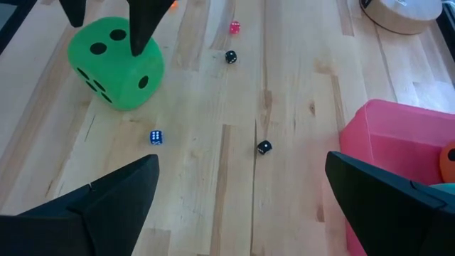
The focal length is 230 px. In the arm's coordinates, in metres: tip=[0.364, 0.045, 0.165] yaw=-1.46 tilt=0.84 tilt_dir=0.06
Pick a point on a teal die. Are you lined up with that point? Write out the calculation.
Teal die: pixel (122, 77)
Where the gripper would land, going straight down: (226, 213)
Offset right in the picture ≈ -0.116 m
Offset up in the picture ≈ 0.126 m
Picture right, in the arm's axes = (cos(yaw), sin(yaw)) = (cos(-1.46), sin(-1.46)) = (0.111, -0.994)
Picture up, in the arm's axes = (-sin(yaw), cos(yaw)) = (0.994, 0.111)
Move = offset right × picture right + offset up × picture up = -0.116 × (0.111, -0.994) + 0.126 × (0.994, 0.111) = (0.112, 0.129) m
Target = tip + move = (0.364, 0.045) + (0.112, 0.129) = (0.476, 0.174) m
Distance to move = √(0.112² + 0.129²) = 0.171 m
Lined up (within 0.02 m)? 0.171 ≥ 0.02, so no
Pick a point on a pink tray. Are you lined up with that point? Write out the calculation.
Pink tray: pixel (395, 135)
Where the gripper would land, going straight down: (226, 213)
Offset right in the picture ≈ 0.239 m
Offset up in the picture ≈ 0.106 m
Picture right, in the arm's axes = (cos(yaw), sin(yaw)) = (cos(-1.46), sin(-1.46)) = (0.111, -0.994)
Picture up, in the arm's axes = (-sin(yaw), cos(yaw)) = (0.994, 0.111)
Move = offset right × picture right + offset up × picture up = 0.239 × (0.111, -0.994) + 0.106 × (0.994, 0.111) = (0.132, -0.226) m
Target = tip + move = (0.364, 0.045) + (0.132, -0.226) = (0.496, -0.181) m
Distance to move = √(0.132² + (-0.226)²) = 0.262 m
Lined up (within 0.02 m)? 0.262 ≥ 0.02, so no
